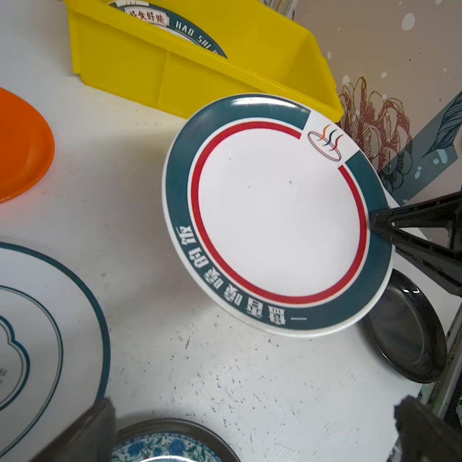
- offset fingertips→the white dark-rimmed plate near <272, 189>, gripper frame, all three axes
Give it in m. Answer in a sentence.
- I'd say 0.014 meters right, 0.025 meters up and 0.158 meters forward.
- How far are the tips of the gripper jaws from the black plate near <402, 323>? Give it in m. Tell me briefly.
- Approximately 0.371 meters.
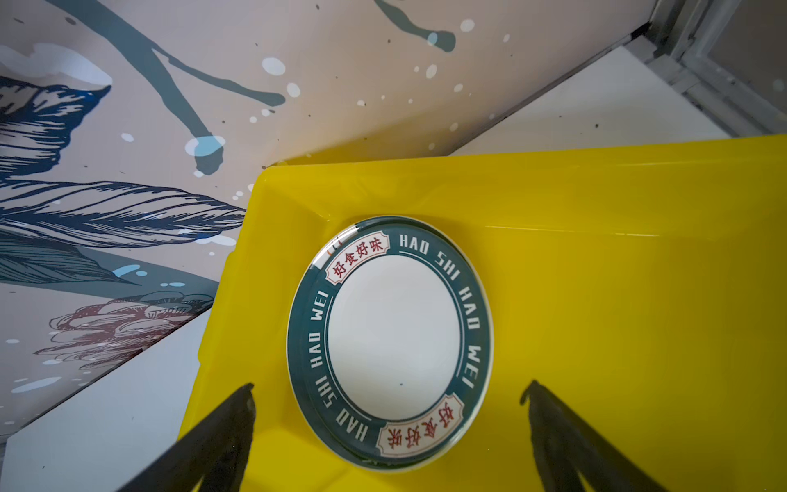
- How far are the tips of the gripper jaws from the yellow plastic bin near <624, 248>? Give it in m. Tell me briefly.
- Approximately 0.208 meters.
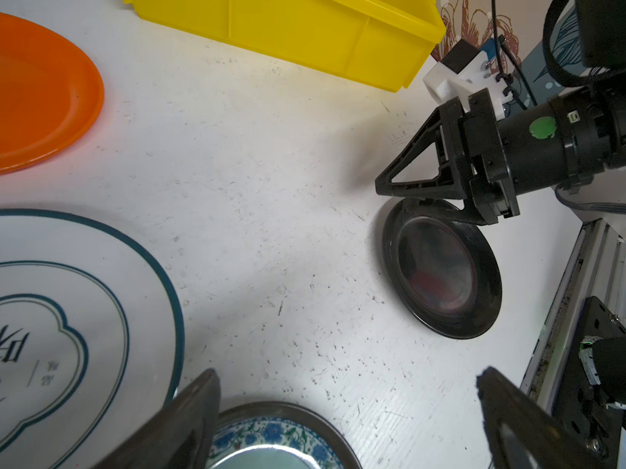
- How far are the tips of the gripper jaws from the black plate near <440, 262>? Give it in m. Tell me briefly.
- Approximately 0.229 meters.
